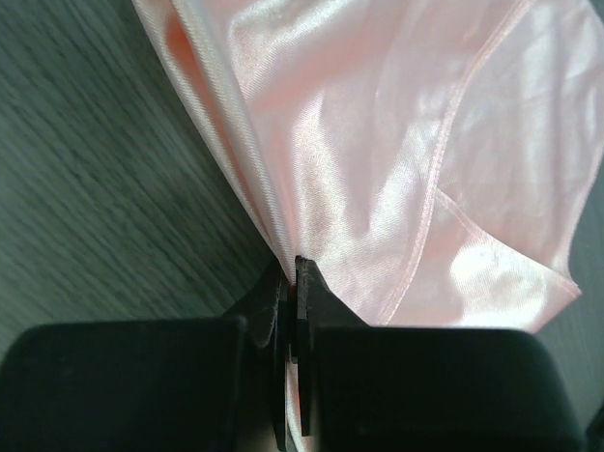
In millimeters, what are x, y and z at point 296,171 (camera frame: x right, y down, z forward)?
(-2, -21, 146)

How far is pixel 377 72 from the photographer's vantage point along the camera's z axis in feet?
0.534

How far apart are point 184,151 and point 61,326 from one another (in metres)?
0.101

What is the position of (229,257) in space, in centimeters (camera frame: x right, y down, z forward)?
(-2.7, 1.2, 14.3)

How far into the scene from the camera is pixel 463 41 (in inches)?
7.41

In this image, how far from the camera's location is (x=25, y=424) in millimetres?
29

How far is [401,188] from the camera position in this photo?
0.179 meters

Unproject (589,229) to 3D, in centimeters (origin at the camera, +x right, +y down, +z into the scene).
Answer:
(23.4, 0.3, 30.4)

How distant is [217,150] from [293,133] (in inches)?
1.22

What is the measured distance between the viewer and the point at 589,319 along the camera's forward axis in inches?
13.12

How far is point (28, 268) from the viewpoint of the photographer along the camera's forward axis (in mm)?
110

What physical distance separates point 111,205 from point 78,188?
0.034 feet

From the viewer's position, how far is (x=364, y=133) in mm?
164

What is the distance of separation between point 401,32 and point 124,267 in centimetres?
14.8

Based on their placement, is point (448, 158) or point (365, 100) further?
point (448, 158)

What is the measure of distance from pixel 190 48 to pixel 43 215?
0.067 metres

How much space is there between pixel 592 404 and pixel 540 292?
21.0cm

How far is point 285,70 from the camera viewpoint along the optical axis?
13.7cm

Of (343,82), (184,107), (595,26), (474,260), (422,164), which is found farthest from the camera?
(595,26)

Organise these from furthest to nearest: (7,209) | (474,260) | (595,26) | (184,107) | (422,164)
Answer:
(595,26) > (474,260) > (422,164) > (184,107) > (7,209)

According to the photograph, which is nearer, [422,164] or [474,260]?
[422,164]

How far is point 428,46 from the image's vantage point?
17.6 centimetres
